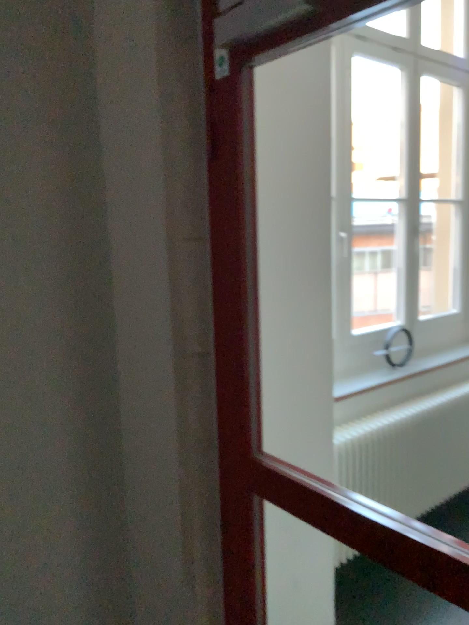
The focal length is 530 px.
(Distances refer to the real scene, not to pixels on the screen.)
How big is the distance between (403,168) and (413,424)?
1.46 meters

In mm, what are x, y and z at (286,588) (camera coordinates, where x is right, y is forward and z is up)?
(186, 1873, -1005)

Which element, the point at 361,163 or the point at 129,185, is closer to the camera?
the point at 129,185

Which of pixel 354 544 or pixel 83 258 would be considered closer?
pixel 354 544

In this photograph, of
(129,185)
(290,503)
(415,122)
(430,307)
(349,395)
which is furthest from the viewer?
(430,307)

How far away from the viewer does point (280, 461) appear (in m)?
1.32

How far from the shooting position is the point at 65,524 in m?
1.71

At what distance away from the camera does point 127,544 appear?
73.6 inches

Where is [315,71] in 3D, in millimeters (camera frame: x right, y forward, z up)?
(272, 1756, 783)

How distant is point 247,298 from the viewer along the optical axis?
128 cm

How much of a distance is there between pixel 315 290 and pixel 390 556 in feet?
3.18

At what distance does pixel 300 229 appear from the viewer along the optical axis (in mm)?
1766

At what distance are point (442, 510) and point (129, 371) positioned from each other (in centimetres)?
210

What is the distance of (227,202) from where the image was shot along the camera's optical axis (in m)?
1.32

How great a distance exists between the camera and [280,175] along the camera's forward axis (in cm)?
170

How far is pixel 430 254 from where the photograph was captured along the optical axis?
3777mm

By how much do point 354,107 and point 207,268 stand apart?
3105 millimetres

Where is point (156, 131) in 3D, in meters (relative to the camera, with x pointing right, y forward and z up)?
(-0.20, 1.37, 0.45)

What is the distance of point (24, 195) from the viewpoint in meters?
1.54

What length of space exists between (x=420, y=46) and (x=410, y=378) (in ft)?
6.23

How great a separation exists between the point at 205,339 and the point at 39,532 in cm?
86

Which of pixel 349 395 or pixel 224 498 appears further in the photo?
pixel 349 395

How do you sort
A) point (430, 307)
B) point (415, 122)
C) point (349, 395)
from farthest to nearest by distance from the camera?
point (430, 307)
point (415, 122)
point (349, 395)
